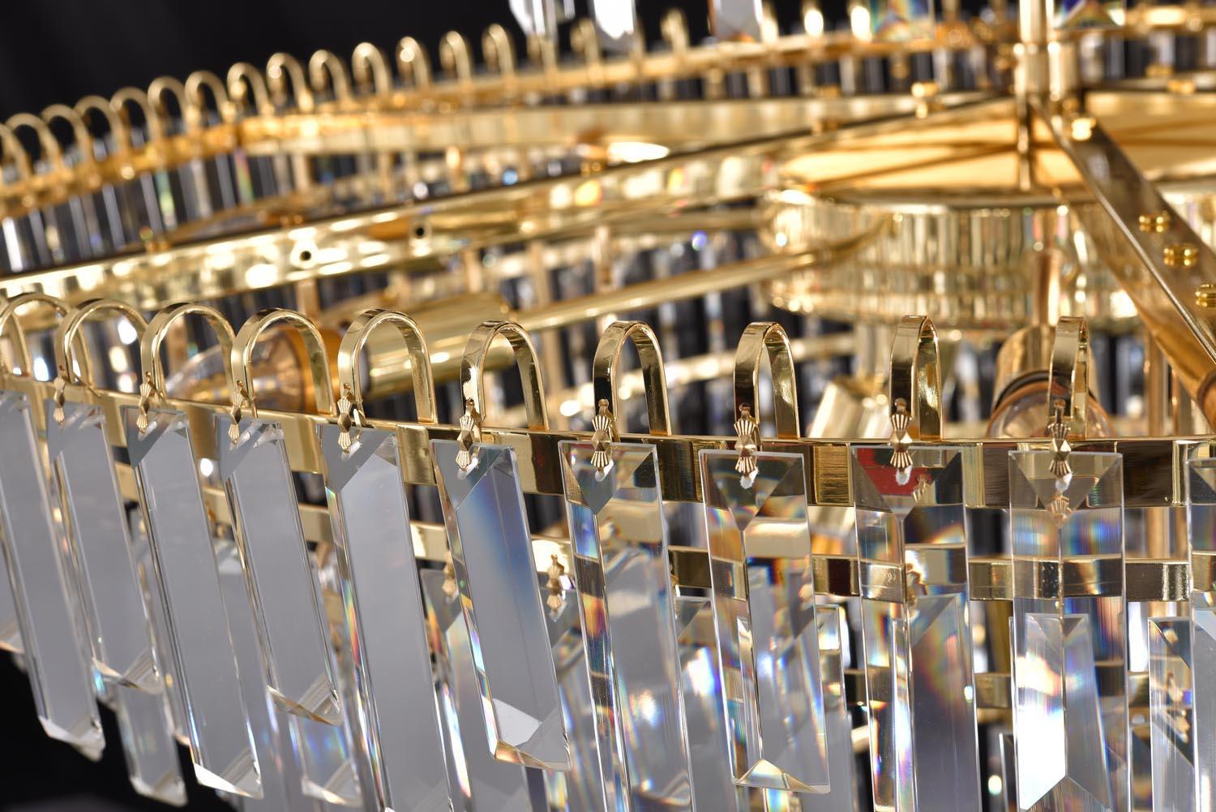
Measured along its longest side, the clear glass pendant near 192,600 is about 4.9 inches.
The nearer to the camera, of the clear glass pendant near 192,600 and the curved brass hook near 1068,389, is the curved brass hook.
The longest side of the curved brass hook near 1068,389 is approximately 1.7 inches.
